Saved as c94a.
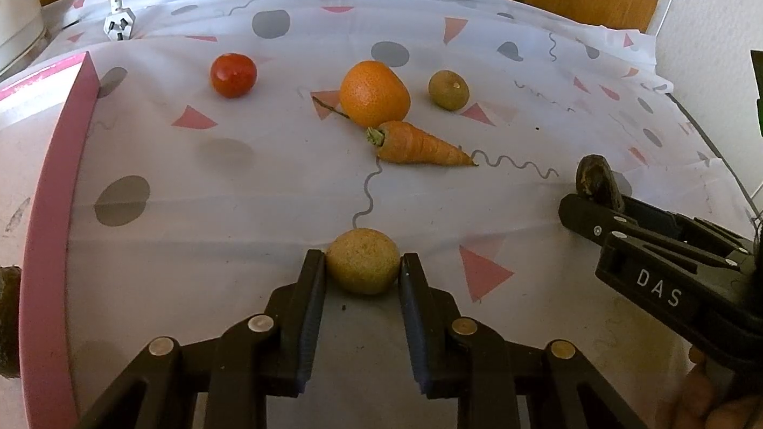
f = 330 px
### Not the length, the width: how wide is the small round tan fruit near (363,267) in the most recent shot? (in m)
around 0.026 m

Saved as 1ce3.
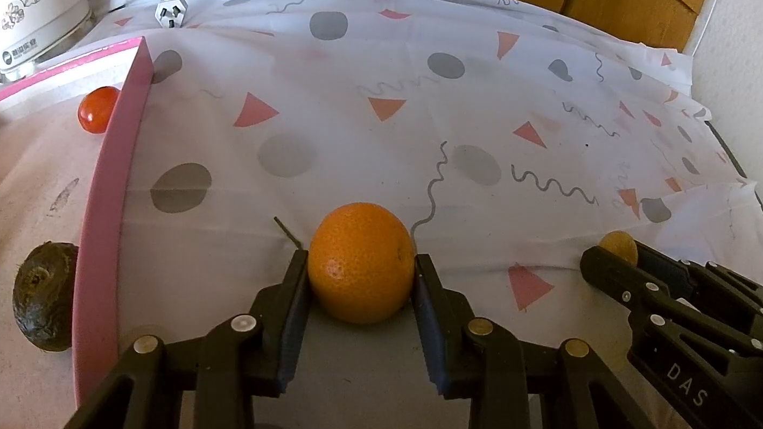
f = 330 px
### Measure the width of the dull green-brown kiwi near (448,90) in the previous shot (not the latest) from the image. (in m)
around 0.029 m

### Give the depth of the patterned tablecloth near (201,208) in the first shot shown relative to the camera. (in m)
around 0.128 m

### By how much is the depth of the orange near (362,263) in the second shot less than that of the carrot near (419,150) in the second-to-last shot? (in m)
0.064 m

